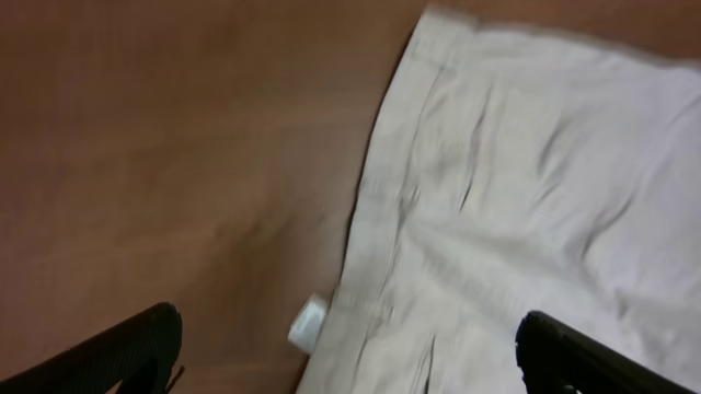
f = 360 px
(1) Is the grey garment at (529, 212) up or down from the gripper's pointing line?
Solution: down
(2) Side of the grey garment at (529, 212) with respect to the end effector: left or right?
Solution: right
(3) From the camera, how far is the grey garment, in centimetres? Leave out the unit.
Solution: 34.3
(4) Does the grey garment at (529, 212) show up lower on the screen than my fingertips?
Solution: no
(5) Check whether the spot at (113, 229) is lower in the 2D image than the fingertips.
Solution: no
